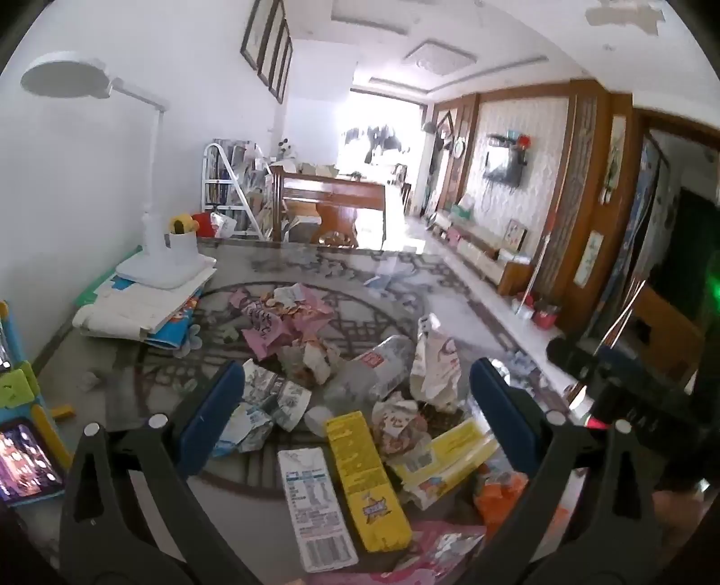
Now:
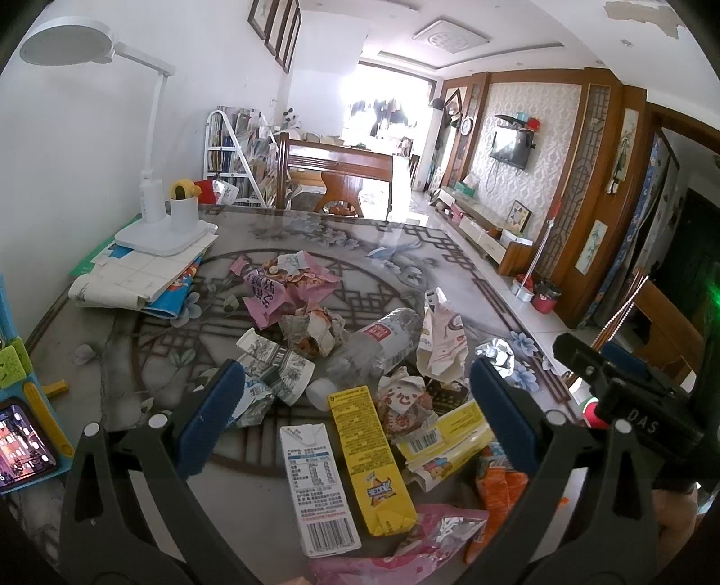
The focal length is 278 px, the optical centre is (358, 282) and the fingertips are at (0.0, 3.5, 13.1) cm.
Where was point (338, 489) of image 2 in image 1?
[335, 508]
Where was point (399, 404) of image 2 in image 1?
[392, 427]
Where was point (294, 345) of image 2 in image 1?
[291, 374]
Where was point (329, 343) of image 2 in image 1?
[325, 372]
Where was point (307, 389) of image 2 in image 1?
[305, 416]
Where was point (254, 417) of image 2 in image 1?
[255, 443]
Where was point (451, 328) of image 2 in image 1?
[444, 353]
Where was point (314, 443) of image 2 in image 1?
[312, 465]
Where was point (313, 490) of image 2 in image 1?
[311, 509]
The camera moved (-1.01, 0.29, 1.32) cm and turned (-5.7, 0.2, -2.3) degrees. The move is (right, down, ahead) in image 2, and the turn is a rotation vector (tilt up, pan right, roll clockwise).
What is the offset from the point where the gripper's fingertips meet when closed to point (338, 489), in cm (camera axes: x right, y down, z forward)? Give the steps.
Same point in image 1: (335, 508)
Lens distortion: too large to triangulate
Depth ≈ 15.8 cm
Right of the camera ≈ -1.4 cm
Down from the camera ≈ 14.8 cm
From the fingertips = (right, down, depth) − fingertips = (-1.4, 14.8, 15.8) − (0.0, 3.5, 13.1) = (-1.4, 11.3, 2.7) cm
If I closed now, would that point be between the fingertips? no
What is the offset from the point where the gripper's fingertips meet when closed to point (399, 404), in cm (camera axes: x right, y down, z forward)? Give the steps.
Same point in image 1: (392, 427)
Lens distortion: significant, but it mostly cancels in the depth
Without the rotation = (392, 427) rotated by (5.7, -0.2, 2.3) degrees = (384, 395)
Shift in x = 384 − 399 = -15 px
Pixels from centre = 384 − 358 = 26 px
Depth = (focal length × move right − pixels from centre × move ahead) / shift = (278 × (-1.01) − 26 × 1.32) / (-15) = (-280.78 − 34.32) / (-15) = -315.1 / (-15) = 21.0 cm
Right of the camera ≈ 3.4 cm
Down from the camera ≈ 10.0 cm
From the fingertips = (right, down, depth) − fingertips = (3.4, 10.0, 21.0) − (0.0, 3.5, 13.1) = (3.4, 6.5, 7.9) cm
If I closed now, would that point be between the fingertips? no
